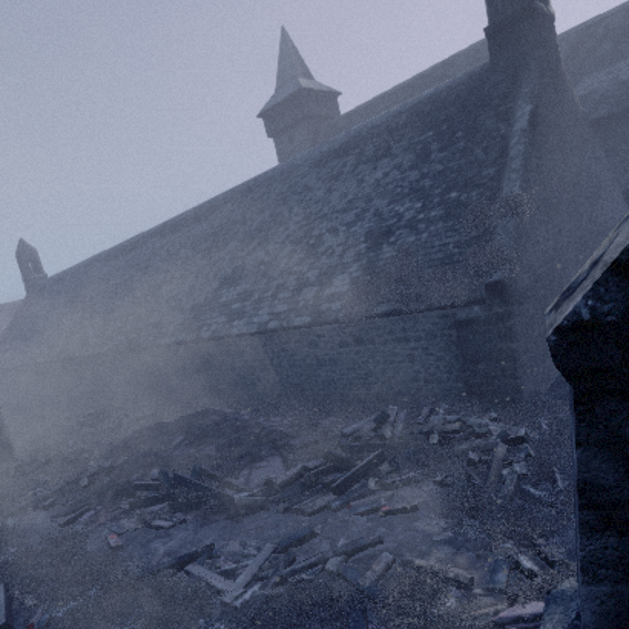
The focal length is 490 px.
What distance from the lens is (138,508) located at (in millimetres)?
10510

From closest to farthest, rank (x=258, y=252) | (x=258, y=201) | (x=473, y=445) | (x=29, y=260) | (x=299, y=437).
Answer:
(x=473, y=445)
(x=299, y=437)
(x=258, y=252)
(x=258, y=201)
(x=29, y=260)

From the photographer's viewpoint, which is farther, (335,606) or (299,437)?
(299,437)

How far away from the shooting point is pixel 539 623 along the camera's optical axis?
5.29 meters

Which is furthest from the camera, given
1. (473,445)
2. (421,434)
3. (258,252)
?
(258,252)

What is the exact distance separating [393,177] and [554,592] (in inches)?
594

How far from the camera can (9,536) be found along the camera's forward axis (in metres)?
10.3

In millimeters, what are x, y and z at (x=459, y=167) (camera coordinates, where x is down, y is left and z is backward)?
(-3983, -3957, -15210)

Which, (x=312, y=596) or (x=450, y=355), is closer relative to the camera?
(x=312, y=596)

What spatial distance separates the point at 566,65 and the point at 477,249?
1840cm

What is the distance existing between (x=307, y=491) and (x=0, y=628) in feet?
19.8

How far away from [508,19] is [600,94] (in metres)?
10.4

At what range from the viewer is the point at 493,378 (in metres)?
12.0

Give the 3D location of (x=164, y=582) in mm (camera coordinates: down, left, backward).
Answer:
(4425, 2470, -7350)

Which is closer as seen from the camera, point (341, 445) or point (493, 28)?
point (341, 445)

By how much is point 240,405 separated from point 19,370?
25357 millimetres

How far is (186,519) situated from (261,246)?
12309mm

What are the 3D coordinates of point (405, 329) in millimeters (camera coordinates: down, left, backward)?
(477, -2361, -13599)

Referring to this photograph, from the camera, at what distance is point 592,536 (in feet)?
8.33

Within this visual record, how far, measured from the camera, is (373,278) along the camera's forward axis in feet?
47.5

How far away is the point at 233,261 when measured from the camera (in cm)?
2083

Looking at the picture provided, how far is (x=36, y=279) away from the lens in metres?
43.0

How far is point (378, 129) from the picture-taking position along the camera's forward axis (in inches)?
766
